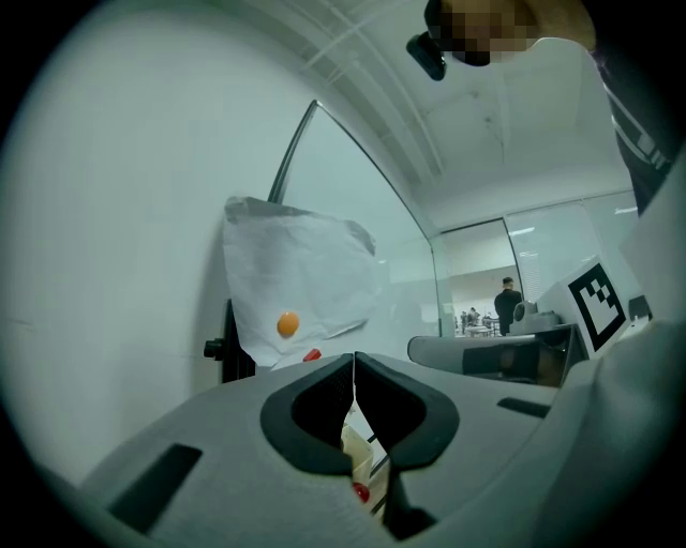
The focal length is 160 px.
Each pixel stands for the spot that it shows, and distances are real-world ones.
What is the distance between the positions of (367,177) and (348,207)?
0.715 feet

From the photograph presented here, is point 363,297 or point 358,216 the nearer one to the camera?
point 363,297

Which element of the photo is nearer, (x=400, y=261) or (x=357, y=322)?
(x=357, y=322)

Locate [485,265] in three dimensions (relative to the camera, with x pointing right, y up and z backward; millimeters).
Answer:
(1884, 97, -1832)

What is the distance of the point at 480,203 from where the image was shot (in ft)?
6.130

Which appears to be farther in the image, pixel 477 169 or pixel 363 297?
pixel 477 169

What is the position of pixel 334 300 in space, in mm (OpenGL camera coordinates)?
(-23, -48, -280)

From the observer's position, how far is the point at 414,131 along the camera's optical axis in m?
1.787

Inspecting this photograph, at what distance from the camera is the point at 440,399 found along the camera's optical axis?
4.9 cm

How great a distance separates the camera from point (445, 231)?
85.19 inches

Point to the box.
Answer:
(359, 455)

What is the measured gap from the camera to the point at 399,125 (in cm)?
165.1

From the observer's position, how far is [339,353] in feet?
0.898

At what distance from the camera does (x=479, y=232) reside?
1917 millimetres

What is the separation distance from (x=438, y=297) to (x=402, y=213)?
0.787m

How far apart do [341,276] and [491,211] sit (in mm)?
2656

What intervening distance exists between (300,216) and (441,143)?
3045mm

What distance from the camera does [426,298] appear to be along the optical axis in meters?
0.837
